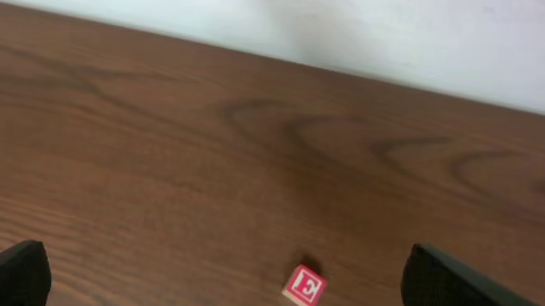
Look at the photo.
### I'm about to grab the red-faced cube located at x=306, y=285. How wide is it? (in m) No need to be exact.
0.03

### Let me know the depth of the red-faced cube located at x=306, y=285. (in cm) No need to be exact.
38

